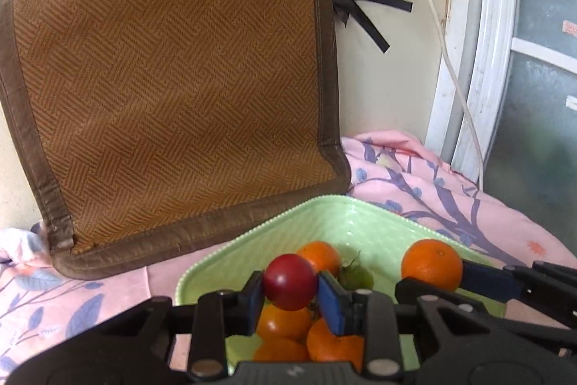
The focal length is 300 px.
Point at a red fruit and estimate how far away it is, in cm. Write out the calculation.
Pixel: (290, 283)
Edges: (269, 264), (311, 300)
Size in the image = √((311 − 269)² + (300 − 264)²) = 55 px
Real size ≈ 2.6 cm
Distance from the camera = focal length × real size / size in the image = 300 × 2.6 / 55 = 14.2 cm
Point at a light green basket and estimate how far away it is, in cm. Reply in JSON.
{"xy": [353, 225], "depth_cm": 24.7}
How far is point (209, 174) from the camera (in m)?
0.331
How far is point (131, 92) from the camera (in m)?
0.244
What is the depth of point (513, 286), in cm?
12.9
